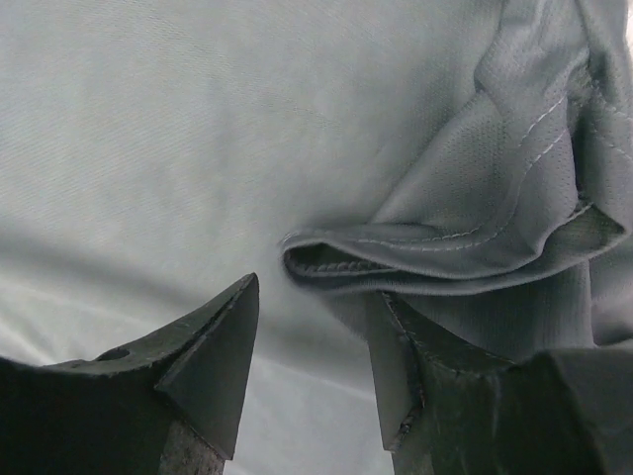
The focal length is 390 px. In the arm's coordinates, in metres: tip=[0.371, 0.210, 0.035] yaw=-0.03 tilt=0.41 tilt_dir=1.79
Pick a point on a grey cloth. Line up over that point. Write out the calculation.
Grey cloth: pixel (501, 232)
Spot straight below the gripper: (311, 278)
Gap right in the image: about 0.064 m
Gap up in the image: about 0.027 m
Image right, in the arm's axes = (cos(yaw), sin(yaw)) = (cos(-0.03), sin(-0.03)) = (1.000, -0.030)
Image up, in the arm's axes = (-sin(yaw), cos(yaw)) = (0.030, 1.000)
Move = gap right * image right + gap up * image up = 0.064 * (1.000, -0.030) + 0.027 * (0.030, 1.000) = (0.065, 0.025) m
New position = tip + move = (0.371, 0.210) + (0.065, 0.025) = (0.436, 0.235) m
Length of the move = sqrt(0.065^2 + 0.025^2) = 0.070 m
Lined up already (within 0.02 m)? 0.070 >= 0.02, so no
